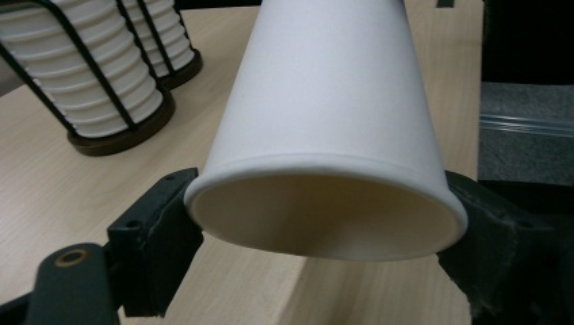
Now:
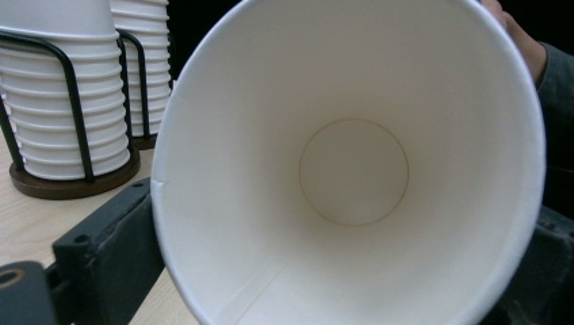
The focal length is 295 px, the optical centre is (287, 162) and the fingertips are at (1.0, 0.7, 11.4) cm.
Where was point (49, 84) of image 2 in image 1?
[53, 40]
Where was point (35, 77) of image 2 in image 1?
[38, 37]
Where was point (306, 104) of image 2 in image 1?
out of view
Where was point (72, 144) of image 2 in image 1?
[102, 97]
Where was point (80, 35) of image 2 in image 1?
out of view
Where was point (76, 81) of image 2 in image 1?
[75, 29]
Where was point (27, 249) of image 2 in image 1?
[103, 200]
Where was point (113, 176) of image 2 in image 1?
[153, 119]
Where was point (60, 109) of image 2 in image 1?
[75, 64]
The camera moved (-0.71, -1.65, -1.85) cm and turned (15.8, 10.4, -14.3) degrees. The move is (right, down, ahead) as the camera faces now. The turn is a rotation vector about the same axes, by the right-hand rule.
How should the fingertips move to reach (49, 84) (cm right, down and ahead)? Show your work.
In image 1: (53, 40)
Lens distortion: small
Corrected for the turn = (53, 40) rotated by (-15.8, -10.4, 14.3) degrees = (16, 53)
Parallax in x = 16 - 49 = -33 px
Pixels from centre = 16 - 287 = -271 px
Depth = (focal length * move right - pixels from centre * move ahead) / parallax = (295 * (-0.71) - (-271) * (-1.85)) / (-33) = (-209.45 - 501.35) / (-33) = -710.8 / (-33) = 21.5 cm
Right of the camera ≈ -17.5 cm
Down from the camera ≈ -5.8 cm
Offset = (right, down, depth) - fingertips = (-17.5, -5.8, 21.5) - (1.0, 0.7, 11.4) = (-18.5, -6.5, 10.1) cm
Is that point where the fingertips would close? no
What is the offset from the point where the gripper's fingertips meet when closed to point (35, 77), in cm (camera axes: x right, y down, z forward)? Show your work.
In image 1: (38, 37)
Lens distortion: small
Corrected for the turn = (38, 37) rotated by (-15.8, -10.4, 14.3) degrees = (0, 46)
Parallax in x = 0 - 35 = -35 px
Pixels from centre = 0 - 287 = -287 px
Depth = (focal length * move right - pixels from centre * move ahead) / parallax = (295 * (-0.71) - (-287) * (-1.85)) / (-35) = (-209.45 - 530.95) / (-35) = -740.4 / (-35) = 21.2 cm
Right of the camera ≈ -18.3 cm
Down from the camera ≈ -6.1 cm
Offset = (right, down, depth) - fingertips = (-18.3, -6.1, 21.2) - (1.0, 0.7, 11.4) = (-19.3, -6.8, 9.8) cm
Is that point where the fingertips would close? no
